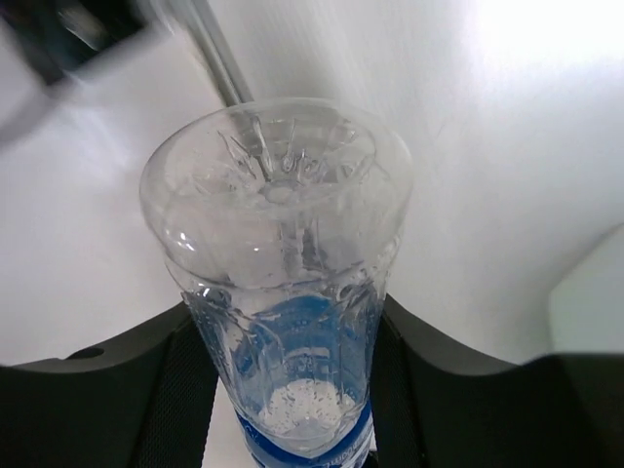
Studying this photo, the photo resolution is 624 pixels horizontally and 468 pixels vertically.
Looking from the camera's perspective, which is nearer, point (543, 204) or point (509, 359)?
point (543, 204)

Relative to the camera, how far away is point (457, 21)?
0.593 feet

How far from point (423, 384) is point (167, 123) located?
0.236 meters

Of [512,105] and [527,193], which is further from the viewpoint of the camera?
[527,193]

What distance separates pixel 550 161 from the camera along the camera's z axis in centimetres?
20.3

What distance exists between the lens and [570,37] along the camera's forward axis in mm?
173

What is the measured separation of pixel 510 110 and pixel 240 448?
46.7 centimetres

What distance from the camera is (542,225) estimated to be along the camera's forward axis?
223mm

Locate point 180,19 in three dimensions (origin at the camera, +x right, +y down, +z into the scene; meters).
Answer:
(-0.073, -0.123, 0.211)

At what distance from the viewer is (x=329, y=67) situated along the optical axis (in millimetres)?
207

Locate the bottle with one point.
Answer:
[283, 243]

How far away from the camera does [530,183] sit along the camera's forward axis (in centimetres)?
21.2

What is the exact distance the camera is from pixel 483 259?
0.805 ft

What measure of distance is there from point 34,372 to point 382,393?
0.258 feet

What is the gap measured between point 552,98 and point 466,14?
0.197 feet

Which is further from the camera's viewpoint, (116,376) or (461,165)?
(461,165)

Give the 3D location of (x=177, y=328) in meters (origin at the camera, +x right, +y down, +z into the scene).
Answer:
(-0.033, 0.022, 0.093)

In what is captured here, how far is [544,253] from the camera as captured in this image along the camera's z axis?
23.2 centimetres
